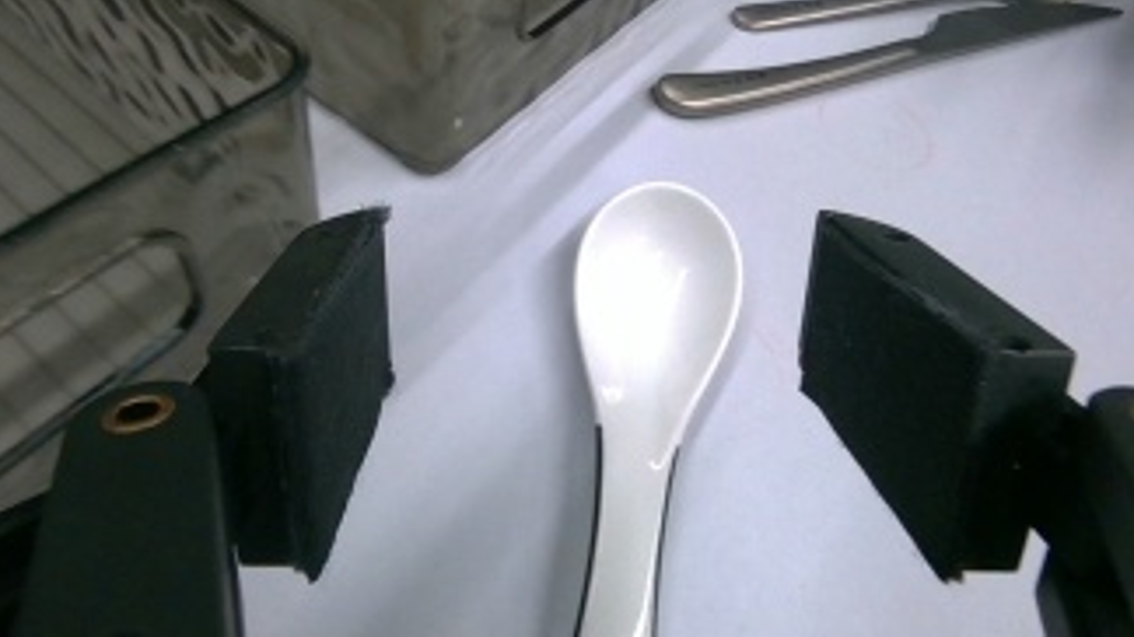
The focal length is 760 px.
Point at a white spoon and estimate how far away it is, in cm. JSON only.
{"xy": [649, 306], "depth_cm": 20.4}
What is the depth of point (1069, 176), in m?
0.259
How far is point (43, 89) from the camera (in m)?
0.224
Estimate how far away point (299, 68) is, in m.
0.136
